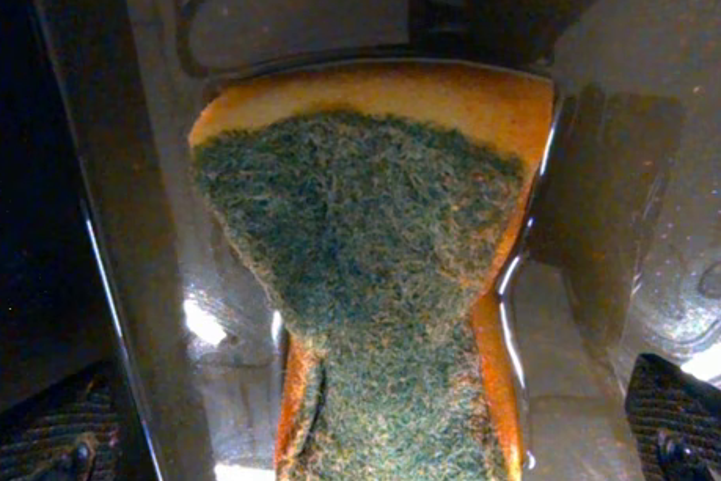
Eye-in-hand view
<question>The sponge seen at (379, 268) is the target. How far do I shift sideways and vertically to align in millimeters?</question>
<answer>Right by 1 mm; up by 25 mm.</answer>
